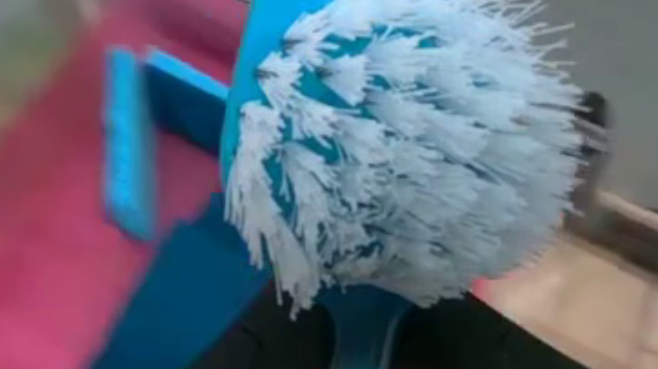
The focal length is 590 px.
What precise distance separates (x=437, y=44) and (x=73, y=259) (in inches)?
13.57

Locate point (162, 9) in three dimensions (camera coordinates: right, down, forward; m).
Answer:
(-0.124, -0.129, 0.427)

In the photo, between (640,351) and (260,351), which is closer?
(260,351)

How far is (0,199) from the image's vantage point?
1.193 ft

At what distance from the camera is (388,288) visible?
73 millimetres

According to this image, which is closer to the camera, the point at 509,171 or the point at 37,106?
the point at 509,171

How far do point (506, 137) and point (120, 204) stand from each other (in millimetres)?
280

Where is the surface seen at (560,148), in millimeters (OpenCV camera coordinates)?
(27, -4, 71)

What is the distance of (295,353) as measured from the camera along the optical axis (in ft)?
0.22

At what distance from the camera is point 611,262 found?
411 mm

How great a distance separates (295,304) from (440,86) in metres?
0.03

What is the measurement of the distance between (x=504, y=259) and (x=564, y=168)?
13 mm

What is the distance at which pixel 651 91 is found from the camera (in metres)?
1.42

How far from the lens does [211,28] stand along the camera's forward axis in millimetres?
422

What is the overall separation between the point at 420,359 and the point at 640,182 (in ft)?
4.64

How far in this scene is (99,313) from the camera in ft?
1.15

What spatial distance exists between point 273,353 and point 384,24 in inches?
1.61

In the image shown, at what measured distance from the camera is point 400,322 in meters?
0.09

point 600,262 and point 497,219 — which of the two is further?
point 600,262

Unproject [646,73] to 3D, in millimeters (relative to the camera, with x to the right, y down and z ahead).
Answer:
(756, -266, 1439)

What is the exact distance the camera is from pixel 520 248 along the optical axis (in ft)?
0.24
